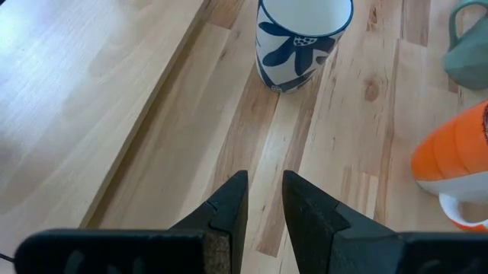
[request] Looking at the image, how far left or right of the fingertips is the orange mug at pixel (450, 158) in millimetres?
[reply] 169 to the right
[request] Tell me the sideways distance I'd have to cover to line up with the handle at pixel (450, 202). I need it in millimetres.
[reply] 182 to the right
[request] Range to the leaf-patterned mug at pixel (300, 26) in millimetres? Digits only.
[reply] 203
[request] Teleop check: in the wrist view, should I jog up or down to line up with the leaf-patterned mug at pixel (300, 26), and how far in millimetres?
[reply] 74 up
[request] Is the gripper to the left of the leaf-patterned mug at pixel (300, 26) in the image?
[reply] Yes.
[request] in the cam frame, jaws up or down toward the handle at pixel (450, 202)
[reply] down
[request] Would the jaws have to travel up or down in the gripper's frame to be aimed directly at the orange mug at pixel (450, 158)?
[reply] down
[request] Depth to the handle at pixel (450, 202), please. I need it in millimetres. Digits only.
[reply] 229
